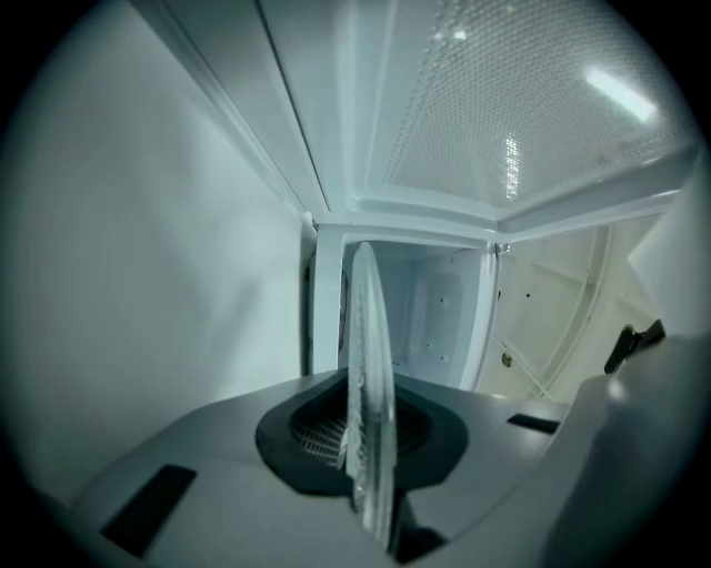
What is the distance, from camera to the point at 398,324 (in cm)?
44.6

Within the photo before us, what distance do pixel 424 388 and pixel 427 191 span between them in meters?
0.126

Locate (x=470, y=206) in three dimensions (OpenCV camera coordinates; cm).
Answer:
(9.3, -6.5, 11.6)

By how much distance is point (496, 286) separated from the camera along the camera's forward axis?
0.182 m

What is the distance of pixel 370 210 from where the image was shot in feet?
0.428

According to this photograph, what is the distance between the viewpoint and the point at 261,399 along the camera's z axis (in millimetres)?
63

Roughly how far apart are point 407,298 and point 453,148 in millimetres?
395

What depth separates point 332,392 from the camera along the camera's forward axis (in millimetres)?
76

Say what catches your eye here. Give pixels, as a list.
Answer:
- plate [366, 365]

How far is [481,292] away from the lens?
183mm

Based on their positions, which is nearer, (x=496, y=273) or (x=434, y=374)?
(x=496, y=273)

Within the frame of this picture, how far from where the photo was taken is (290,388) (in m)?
0.074

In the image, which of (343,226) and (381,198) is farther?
(343,226)

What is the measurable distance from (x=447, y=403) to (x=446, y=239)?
0.559 feet

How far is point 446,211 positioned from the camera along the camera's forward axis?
12.9 centimetres

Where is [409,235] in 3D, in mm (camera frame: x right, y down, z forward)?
(57, -55, 177)

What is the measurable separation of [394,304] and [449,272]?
0.203m

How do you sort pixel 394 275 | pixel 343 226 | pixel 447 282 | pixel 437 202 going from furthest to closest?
pixel 394 275
pixel 447 282
pixel 343 226
pixel 437 202
